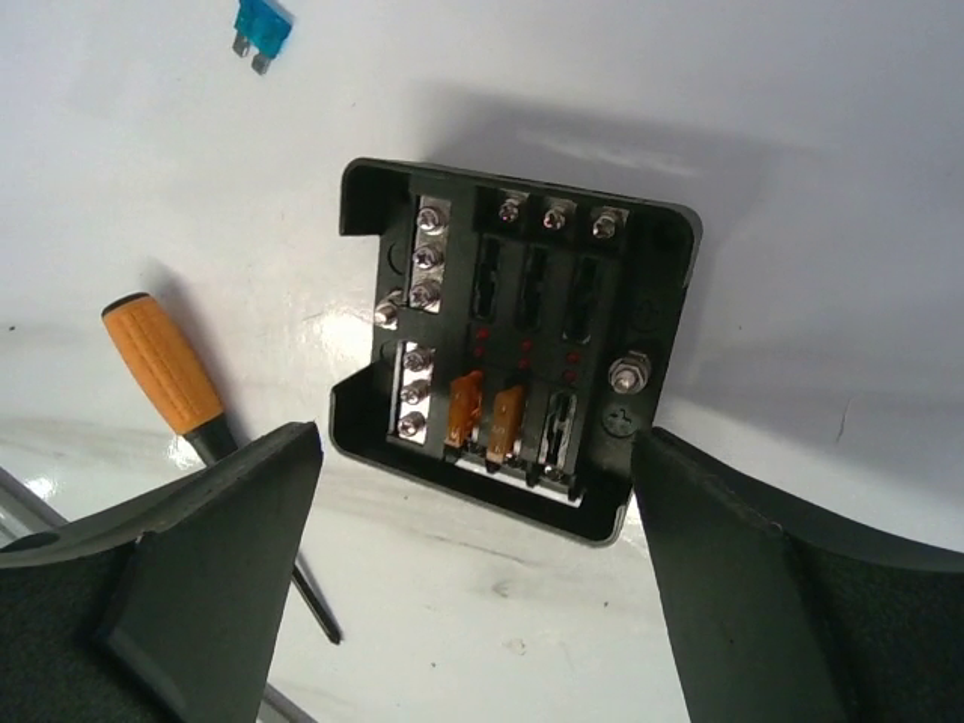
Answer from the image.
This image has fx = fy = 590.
Question: If I wanted my jaws lined up with the screwdriver @ (158, 354), how far would I slide sideways?
Answer: 12 cm left

Question: Quick one: fingertip distance to the blue fuse @ (268, 29)?
Answer: 14 cm

Question: how far is the screwdriver @ (158, 354) in front of gripper along the direction its pointing
Answer: 6 cm

